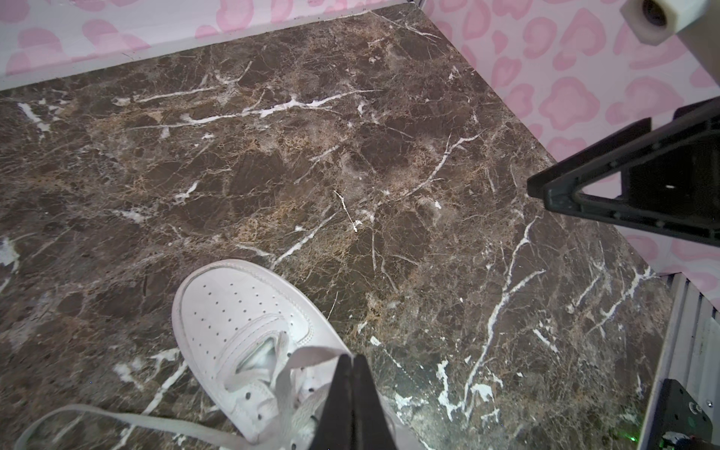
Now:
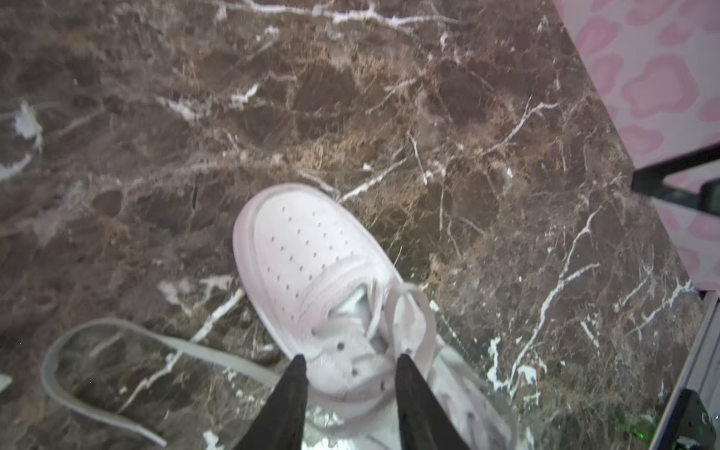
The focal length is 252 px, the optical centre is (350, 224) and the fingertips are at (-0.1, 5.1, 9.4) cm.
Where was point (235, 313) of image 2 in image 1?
[183, 380]
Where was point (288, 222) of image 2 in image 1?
[208, 297]
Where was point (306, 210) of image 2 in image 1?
[225, 283]
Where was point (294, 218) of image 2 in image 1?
[213, 292]
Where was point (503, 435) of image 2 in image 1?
out of view
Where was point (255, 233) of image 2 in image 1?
[182, 311]
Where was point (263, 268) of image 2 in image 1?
[189, 339]
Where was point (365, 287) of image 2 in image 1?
[273, 340]
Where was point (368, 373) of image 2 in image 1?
[269, 415]
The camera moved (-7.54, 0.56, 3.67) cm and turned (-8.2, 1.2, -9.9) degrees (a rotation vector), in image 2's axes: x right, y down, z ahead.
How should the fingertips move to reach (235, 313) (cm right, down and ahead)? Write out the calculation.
Match in image 1: (183, 380)
Lens distortion: small
Without the rotation = (183, 380) rotated by (8.2, -1.2, 9.9) degrees = (166, 307)
Disparity in x = 166 - 235 = -69 px
Pixels from centre = 166 - 350 = -184 px
Depth = (focal length · move right - pixels from centre · move ahead) / disparity = (252 · (-7.54) - (-184) · 3.67) / (-69) = (-1900.08 - (-675.28)) / (-69) = -1224.8 / (-69) = 17.8 cm
Right of the camera ≈ -8.0 cm
Down from the camera ≈ 5.8 cm
Offset = (right, down, depth) - fingertips = (-8.0, 5.8, 17.8) - (-0.1, 5.1, 9.4) = (-7.9, 0.7, 8.4) cm
Would closing now pinch that exact spot? no
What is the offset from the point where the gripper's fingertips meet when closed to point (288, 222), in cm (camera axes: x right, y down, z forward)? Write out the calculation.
Match in image 1: (208, 297)
Lens distortion: small
Without the rotation = (208, 297) rotated by (8.2, -1.2, 9.9) degrees = (197, 235)
Disparity in x = 197 - 288 = -91 px
Pixels from centre = 197 - 350 = -153 px
Depth = (focal length · move right - pixels from centre · move ahead) / disparity = (252 · (-7.54) - (-153) · 3.67) / (-91) = (-1900.08 - (-561.51)) / (-91) = -1338.57 / (-91) = 14.7 cm
Right of the camera = (x - centre x) · depth / focal length = (288 - 350) · 14.7 / 252 = -3.6 cm
Down from the camera = (y - centre y) · depth / focal length = (222 - 224) · 14.7 / 252 = -0.1 cm
Offset = (right, down, depth) - fingertips = (-3.6, -0.1, 14.7) - (-0.1, 5.1, 9.4) = (-3.5, -5.2, 5.3) cm
Would closing now pinch that exact spot? no
